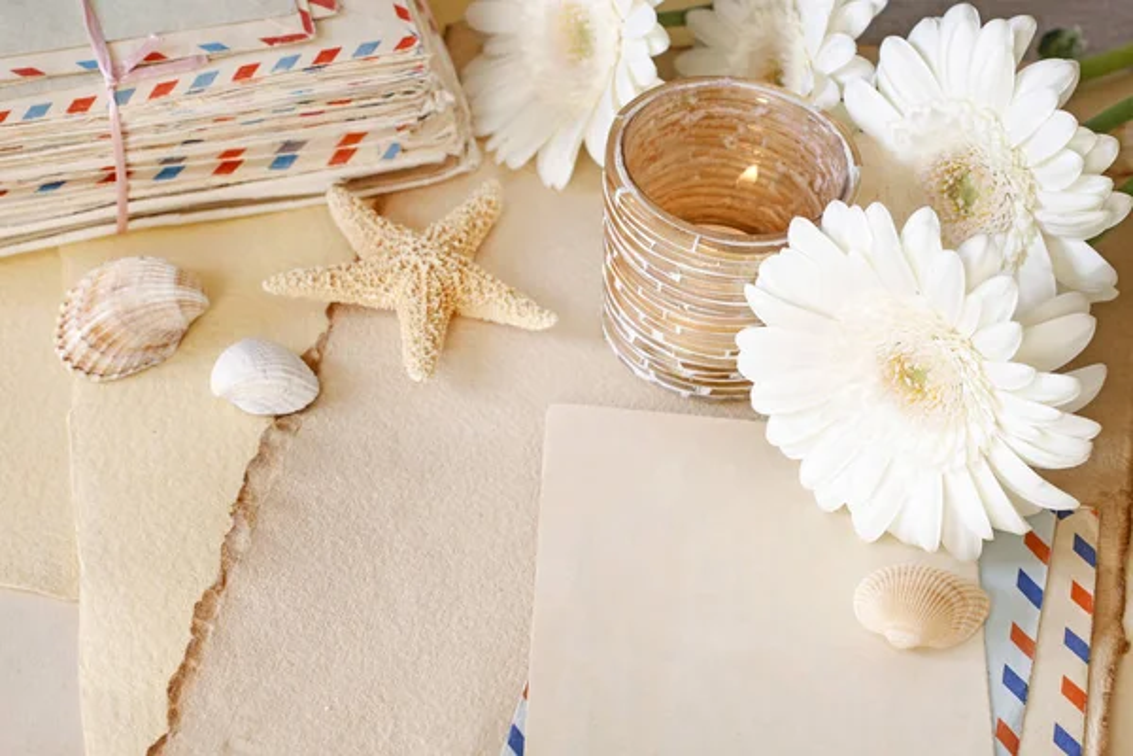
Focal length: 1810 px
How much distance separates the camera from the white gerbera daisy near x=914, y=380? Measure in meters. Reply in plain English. From where the picture was taken, the white gerbera daisy near x=914, y=380 is about 0.493 m away.
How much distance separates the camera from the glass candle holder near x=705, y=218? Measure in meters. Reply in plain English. From where the picture was taken, the glass candle holder near x=705, y=218 is about 0.566 m away.
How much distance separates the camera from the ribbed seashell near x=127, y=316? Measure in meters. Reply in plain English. From where the picture was taken, the ribbed seashell near x=127, y=316 is about 0.551 m away.
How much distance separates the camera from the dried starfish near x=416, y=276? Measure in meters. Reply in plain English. From where the picture was taken, the dried starfish near x=416, y=276 is about 0.563 m away.
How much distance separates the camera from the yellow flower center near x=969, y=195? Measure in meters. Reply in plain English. From where the picture was taken, the yellow flower center near x=969, y=195 is about 0.516 m away.
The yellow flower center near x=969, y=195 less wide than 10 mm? no
